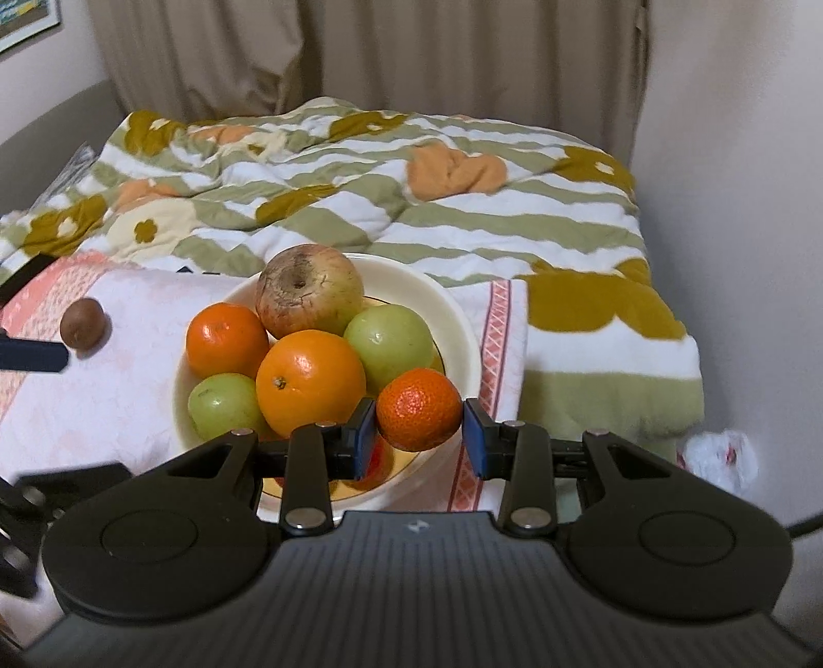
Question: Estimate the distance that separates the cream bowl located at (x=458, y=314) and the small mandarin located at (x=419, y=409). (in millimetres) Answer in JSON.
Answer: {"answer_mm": 124}

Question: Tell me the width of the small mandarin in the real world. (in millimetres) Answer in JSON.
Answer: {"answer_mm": 31}

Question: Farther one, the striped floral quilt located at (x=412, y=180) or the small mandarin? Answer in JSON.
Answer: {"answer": "striped floral quilt"}

